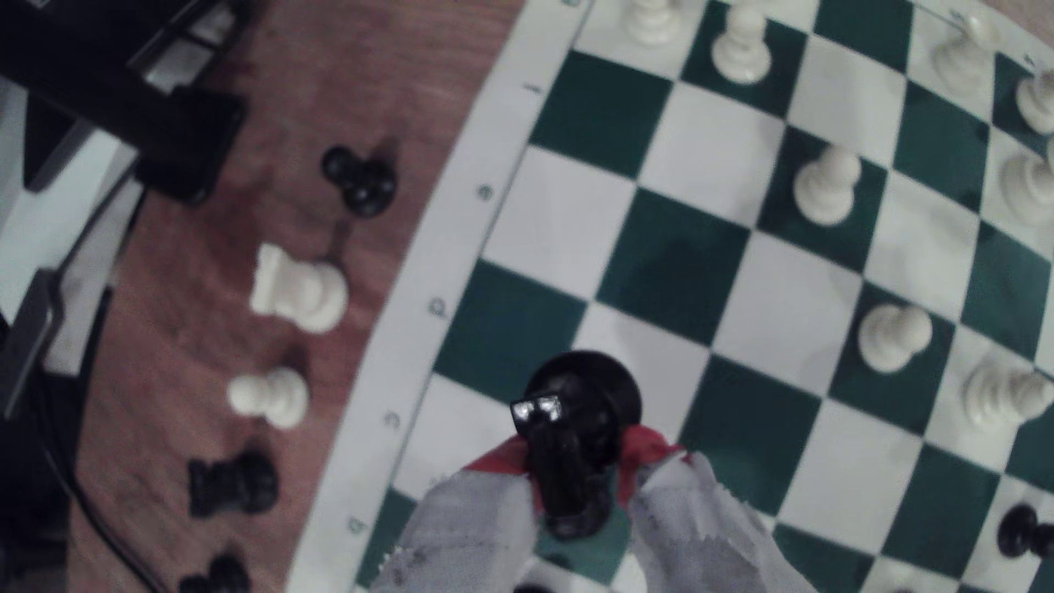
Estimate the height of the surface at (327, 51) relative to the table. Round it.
It's 0 centimetres up.

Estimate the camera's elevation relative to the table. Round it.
It's 20 centimetres up.

